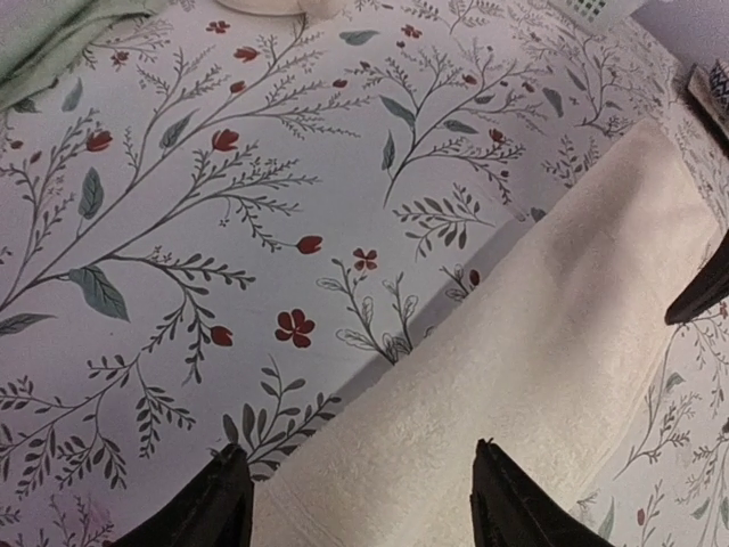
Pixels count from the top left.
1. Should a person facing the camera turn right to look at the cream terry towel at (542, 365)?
no
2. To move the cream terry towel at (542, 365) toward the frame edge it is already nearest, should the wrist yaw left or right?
left
